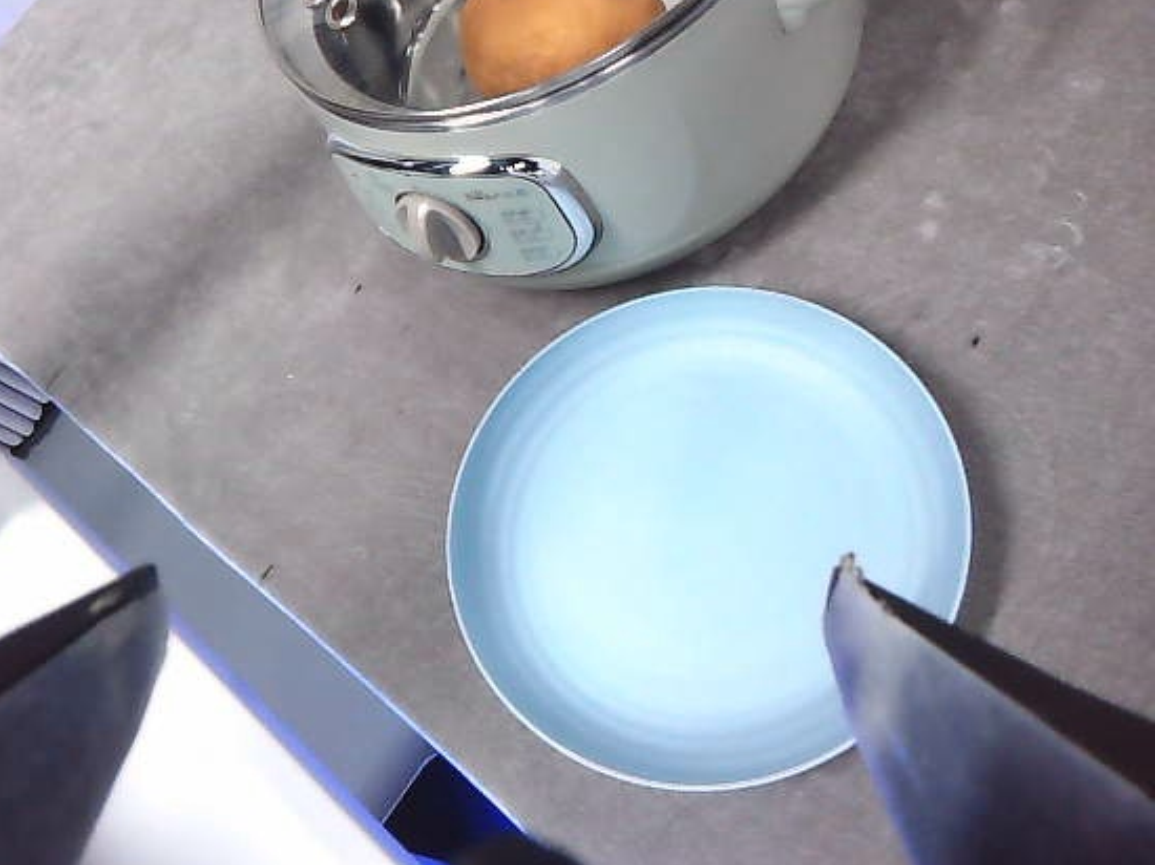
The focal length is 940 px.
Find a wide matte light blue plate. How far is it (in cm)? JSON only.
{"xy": [666, 483], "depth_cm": 39.4}
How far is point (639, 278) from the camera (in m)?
0.447
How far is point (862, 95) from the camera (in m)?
0.438
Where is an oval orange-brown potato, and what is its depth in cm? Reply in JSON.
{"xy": [536, 22], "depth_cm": 39.2}
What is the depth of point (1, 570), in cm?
54.1
